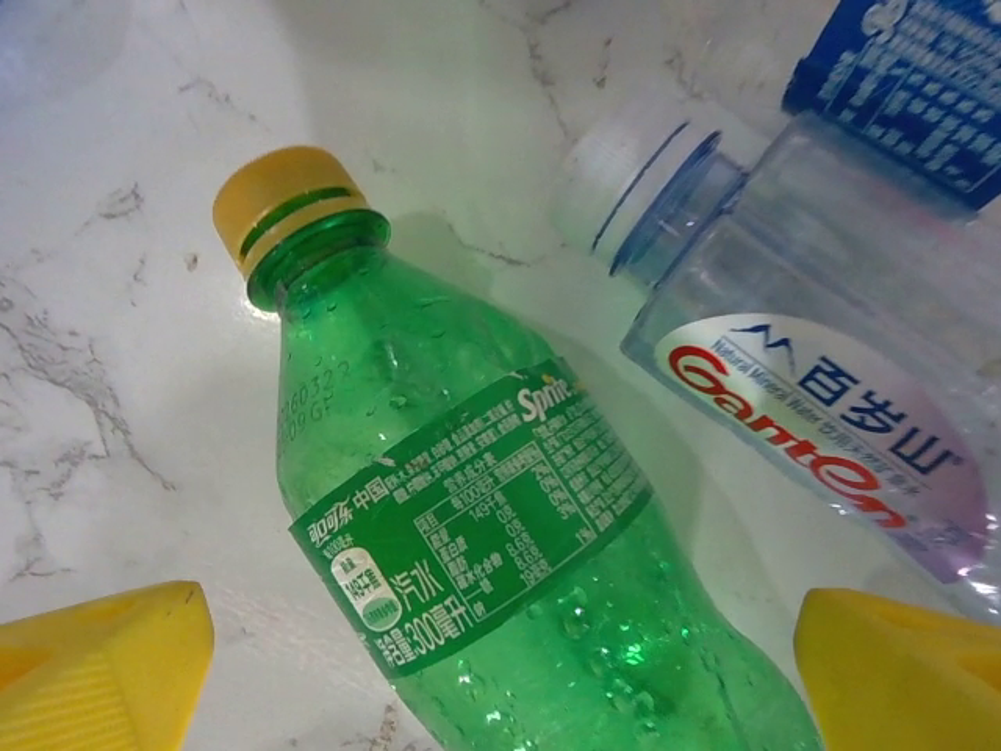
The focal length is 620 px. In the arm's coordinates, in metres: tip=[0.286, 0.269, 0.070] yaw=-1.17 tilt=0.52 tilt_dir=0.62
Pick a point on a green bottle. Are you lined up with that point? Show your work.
Green bottle: at (485, 531)
Spot straight below the gripper: (504, 618)
Offset right in the image ≈ -0.002 m
Offset up in the image ≈ 0.013 m
Image right, in the arm's axes = (cos(yaw), sin(yaw)) = (cos(-1.17), sin(-1.17)) = (0.390, -0.921)
Image up, in the arm's axes = (-sin(yaw), cos(yaw)) = (0.921, 0.390)
Move = offset right * image right + offset up * image up = -0.002 * (0.390, -0.921) + 0.013 * (0.921, 0.390) = (0.011, 0.007) m
Goal = tip + move = (0.286, 0.269) + (0.011, 0.007) = (0.297, 0.276) m
Length of the move = sqrt(0.011^2 + 0.007^2) = 0.013 m
Lined up (within 0.02 m)? 0.013 < 0.02, so yes
